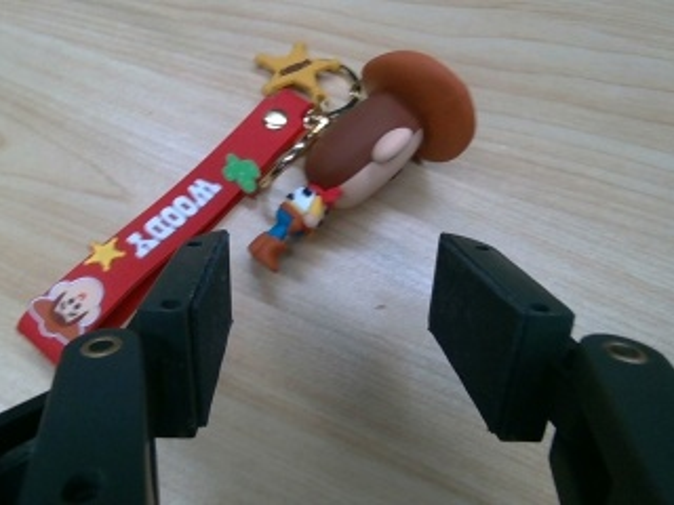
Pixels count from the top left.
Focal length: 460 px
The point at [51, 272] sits 0.127 meters from the camera.
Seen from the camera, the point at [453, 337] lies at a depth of 0.095 meters.
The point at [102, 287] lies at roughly 0.115 meters from the camera.
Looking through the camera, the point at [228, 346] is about 0.124 meters away.
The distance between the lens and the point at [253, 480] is 0.112 meters.
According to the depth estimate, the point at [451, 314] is 0.096 meters from the camera.
